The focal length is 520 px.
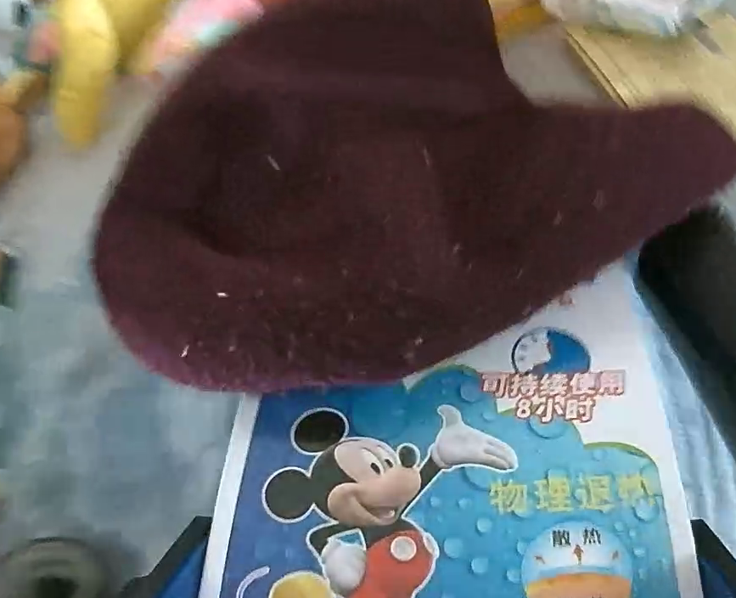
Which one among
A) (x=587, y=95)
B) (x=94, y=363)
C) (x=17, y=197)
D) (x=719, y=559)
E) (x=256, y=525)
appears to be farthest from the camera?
(x=17, y=197)

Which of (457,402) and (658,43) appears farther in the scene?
(658,43)

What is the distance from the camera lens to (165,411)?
0.219m

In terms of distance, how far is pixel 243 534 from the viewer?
9.8 cm

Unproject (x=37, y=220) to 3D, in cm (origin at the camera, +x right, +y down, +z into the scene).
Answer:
(-27.0, -7.2, 36.2)

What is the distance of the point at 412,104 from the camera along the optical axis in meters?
0.179

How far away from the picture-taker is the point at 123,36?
1.093 ft

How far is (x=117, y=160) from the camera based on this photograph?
0.358 m

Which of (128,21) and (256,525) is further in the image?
(128,21)

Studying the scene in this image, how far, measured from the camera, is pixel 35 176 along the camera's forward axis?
0.410 metres

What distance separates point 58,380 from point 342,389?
0.218 metres

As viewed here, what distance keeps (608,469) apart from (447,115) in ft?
0.439

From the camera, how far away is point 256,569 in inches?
3.62

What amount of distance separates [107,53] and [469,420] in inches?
13.66

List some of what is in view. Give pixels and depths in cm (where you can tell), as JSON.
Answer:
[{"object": "maroon hat", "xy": [360, 198]}, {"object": "Mickey packet", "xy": [445, 572], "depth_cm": 8.5}]

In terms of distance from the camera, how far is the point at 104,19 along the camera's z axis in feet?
0.992

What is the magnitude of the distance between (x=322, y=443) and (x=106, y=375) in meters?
0.182

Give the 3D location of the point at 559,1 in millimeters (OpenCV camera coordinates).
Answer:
(88, -154, 221)
